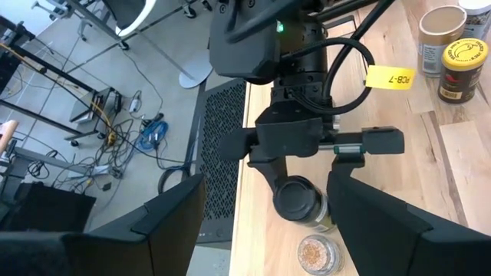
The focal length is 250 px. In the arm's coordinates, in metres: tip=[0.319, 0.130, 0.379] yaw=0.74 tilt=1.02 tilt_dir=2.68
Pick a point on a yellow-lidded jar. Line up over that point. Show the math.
Yellow-lidded jar: pixel (464, 56)
Spot straight below the gripper: (380, 266)
Error right in the image ≈ 0.189 m
Error up in the image ≈ 0.242 m
Image right, in the arm's axes = (cos(yaw), sin(yaw)) = (cos(0.74), sin(0.74)) = (0.738, 0.674)
Image up, in the arm's axes = (-sin(yaw), cos(yaw)) = (-0.674, 0.738)
Move = error right × image right + error up × image up = 0.189 × (0.738, 0.674) + 0.242 × (-0.674, 0.738) = (-0.024, 0.306) m
Target = tip + move = (0.319, 0.130) + (-0.024, 0.306) = (0.295, 0.436) m
Distance to move = √((-0.024)² + 0.306²) = 0.307 m
Lined up already (within 0.02 m)? 0.307 ≥ 0.02, so no
